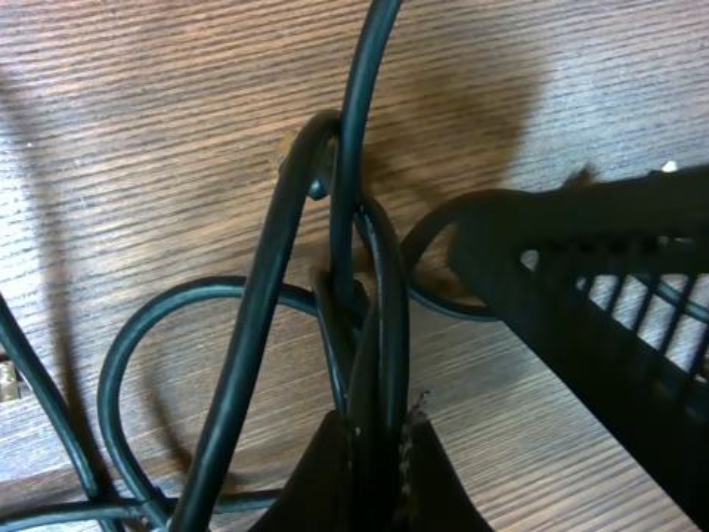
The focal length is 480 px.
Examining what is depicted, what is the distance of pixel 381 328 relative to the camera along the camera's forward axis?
0.300 ft

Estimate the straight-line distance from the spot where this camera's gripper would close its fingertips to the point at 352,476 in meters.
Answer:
0.019

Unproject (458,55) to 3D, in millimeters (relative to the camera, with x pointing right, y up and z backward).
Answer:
(35, 71, -160)

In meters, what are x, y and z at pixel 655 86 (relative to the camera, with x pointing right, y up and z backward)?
(0.117, 0.070, -0.180)

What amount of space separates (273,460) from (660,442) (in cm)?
13.5

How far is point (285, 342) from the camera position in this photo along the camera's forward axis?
16.7cm

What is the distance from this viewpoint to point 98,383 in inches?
6.02

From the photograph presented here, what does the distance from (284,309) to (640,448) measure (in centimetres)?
11.4

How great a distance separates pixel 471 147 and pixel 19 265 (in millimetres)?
147

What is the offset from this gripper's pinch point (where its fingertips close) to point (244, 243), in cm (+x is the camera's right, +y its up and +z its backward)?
(-3.9, 4.1, -6.2)

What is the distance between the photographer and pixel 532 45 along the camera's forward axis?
0.165 meters

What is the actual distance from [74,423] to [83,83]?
0.341 feet

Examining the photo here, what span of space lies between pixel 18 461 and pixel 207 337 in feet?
0.227

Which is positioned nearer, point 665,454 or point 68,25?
point 665,454

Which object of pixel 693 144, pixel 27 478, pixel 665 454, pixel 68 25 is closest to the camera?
pixel 665 454

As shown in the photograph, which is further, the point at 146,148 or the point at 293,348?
the point at 293,348

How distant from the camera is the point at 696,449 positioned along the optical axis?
70 mm

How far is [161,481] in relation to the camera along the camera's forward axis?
168mm

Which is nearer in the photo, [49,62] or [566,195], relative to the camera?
[566,195]

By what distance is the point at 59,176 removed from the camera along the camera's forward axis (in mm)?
141

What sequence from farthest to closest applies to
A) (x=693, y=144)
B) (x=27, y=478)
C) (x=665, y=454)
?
(x=693, y=144) → (x=27, y=478) → (x=665, y=454)

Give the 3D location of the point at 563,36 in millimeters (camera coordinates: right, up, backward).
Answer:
(75, 82, -167)

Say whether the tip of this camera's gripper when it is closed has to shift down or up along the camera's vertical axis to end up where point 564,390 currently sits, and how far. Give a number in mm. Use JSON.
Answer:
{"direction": "down", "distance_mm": 20}

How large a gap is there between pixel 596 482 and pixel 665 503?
0.164 feet

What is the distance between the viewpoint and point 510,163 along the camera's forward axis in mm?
173

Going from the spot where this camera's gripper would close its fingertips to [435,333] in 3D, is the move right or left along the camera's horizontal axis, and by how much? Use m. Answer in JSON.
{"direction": "right", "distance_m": 0.027}

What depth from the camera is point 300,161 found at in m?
0.106
